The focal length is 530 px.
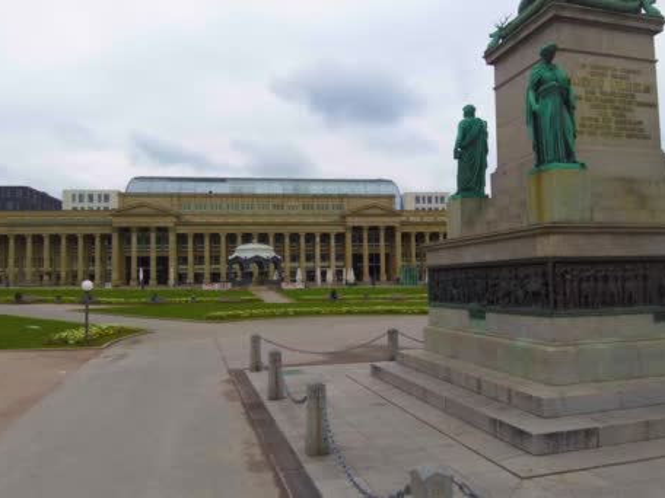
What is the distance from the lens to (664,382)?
8.62 metres

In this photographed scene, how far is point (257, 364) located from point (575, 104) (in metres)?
11.8

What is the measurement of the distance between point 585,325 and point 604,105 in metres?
4.76

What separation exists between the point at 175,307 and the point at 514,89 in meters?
39.7

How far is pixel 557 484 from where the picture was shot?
6232 millimetres

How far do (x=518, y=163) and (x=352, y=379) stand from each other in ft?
23.2

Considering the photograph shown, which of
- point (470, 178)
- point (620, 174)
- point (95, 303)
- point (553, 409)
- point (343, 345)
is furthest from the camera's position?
point (95, 303)

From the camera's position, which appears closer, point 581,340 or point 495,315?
point 581,340

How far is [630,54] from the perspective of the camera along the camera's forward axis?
10690 mm

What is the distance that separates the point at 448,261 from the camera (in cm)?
1257

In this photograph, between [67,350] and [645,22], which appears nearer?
[645,22]

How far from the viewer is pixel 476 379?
9713 millimetres

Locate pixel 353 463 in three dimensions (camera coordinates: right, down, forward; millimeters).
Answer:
(310, 3098, 7648)

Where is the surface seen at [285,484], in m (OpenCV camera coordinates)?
(-0.64, 3.22, 7.33)

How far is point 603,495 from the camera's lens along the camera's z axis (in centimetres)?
586

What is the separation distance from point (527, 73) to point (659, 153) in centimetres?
325

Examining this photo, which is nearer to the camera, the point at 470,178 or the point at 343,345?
the point at 470,178

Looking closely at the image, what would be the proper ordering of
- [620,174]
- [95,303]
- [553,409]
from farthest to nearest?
[95,303]
[620,174]
[553,409]

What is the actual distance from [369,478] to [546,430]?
253cm

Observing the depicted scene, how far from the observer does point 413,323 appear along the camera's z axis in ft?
102

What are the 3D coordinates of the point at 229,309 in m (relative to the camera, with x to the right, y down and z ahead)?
(-8.16, 4.85, 43.17)

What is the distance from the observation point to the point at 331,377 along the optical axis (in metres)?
14.8

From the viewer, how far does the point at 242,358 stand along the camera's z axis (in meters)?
20.0
